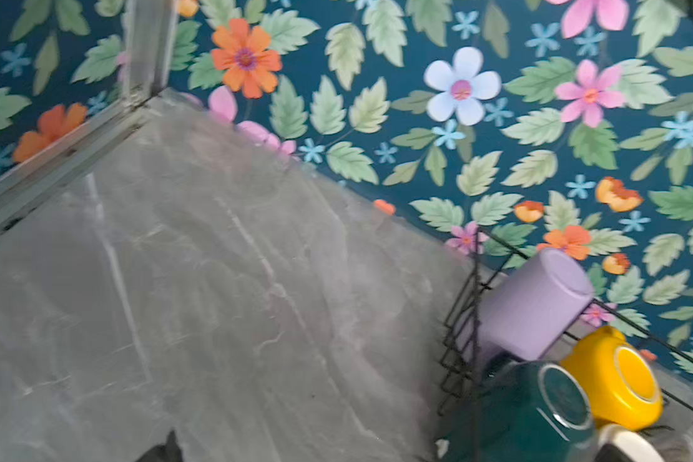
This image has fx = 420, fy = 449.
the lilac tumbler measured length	5.0 inches.
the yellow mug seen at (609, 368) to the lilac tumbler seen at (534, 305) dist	3.5 inches.
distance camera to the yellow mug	15.1 inches.
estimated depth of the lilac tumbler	15.0 inches.
